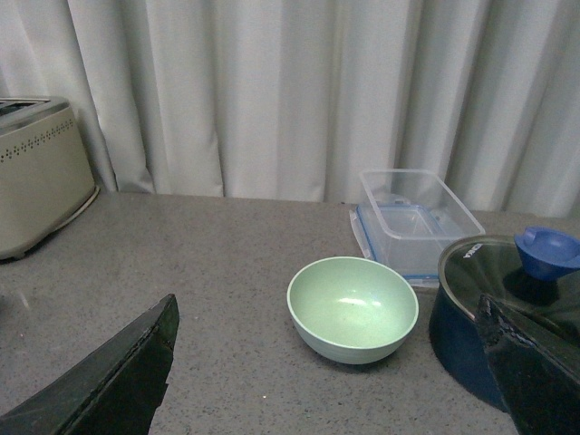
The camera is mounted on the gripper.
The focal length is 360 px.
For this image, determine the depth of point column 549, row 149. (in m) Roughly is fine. roughly 0.61 meters
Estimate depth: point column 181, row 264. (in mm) roughly 523 millimeters
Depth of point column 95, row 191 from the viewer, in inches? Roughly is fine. roughly 28 inches
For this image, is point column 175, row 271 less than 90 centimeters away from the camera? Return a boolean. true
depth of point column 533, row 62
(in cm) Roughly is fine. roughly 53 centimeters
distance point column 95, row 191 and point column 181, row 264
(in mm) roughly 318 millimeters
